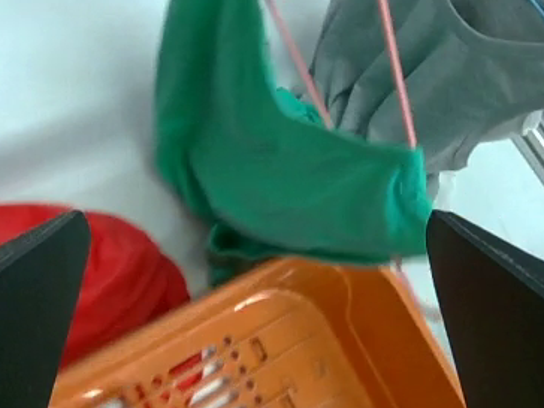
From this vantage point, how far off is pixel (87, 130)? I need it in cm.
Approximately 63.5 cm

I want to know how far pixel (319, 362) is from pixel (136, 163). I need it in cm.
Approximately 28.6 cm

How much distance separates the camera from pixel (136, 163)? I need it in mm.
Approximately 642 mm

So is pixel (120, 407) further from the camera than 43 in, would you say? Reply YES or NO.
NO

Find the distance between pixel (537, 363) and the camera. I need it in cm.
Approximately 9.4 cm

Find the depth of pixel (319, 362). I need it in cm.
Approximately 61.4 cm

